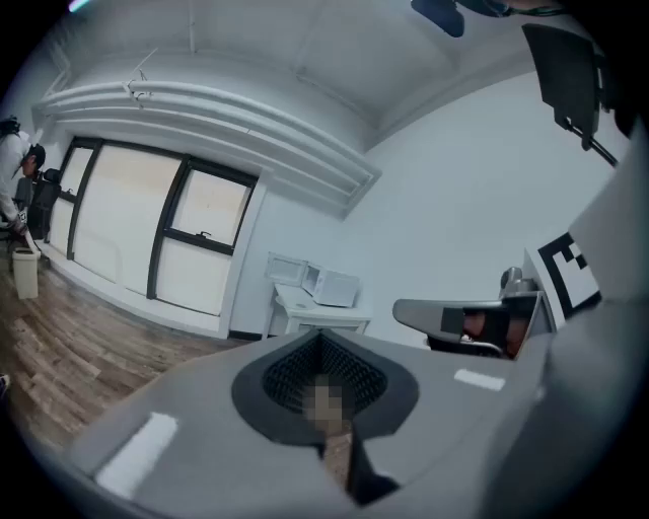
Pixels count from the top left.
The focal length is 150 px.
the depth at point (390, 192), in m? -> About 1.191 m.
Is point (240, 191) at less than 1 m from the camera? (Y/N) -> N.
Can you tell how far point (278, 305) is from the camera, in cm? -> About 150.7 cm.
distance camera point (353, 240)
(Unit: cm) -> About 149.1 cm.
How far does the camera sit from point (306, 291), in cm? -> About 129.3 cm.
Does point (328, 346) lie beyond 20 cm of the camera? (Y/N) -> N.
